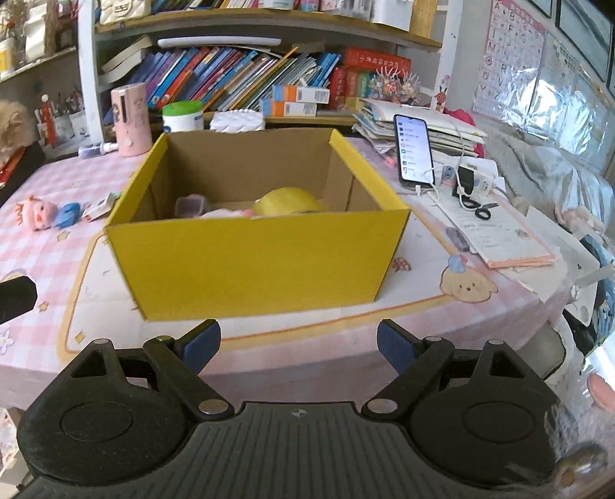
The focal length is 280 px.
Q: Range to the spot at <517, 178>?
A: 0.955 meters
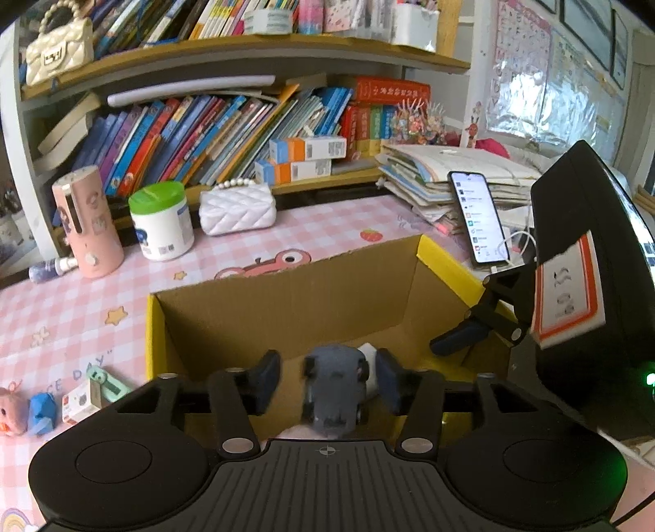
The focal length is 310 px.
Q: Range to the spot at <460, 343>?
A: 0.206 meters
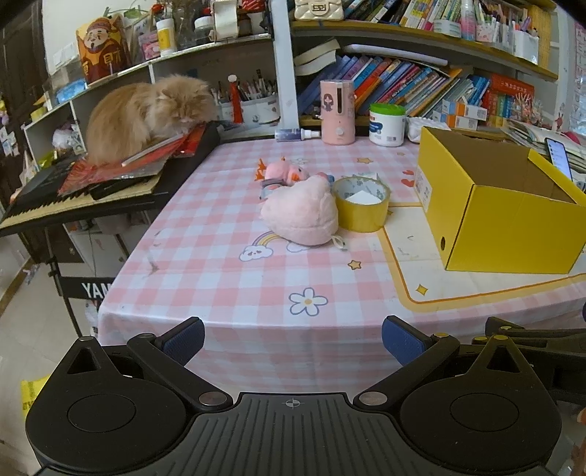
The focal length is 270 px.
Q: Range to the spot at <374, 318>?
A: 0.263 meters
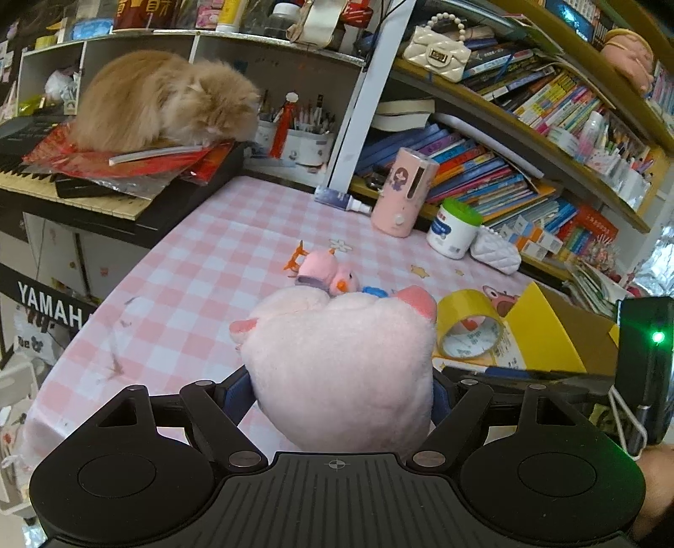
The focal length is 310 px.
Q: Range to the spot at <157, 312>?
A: 0.288 meters
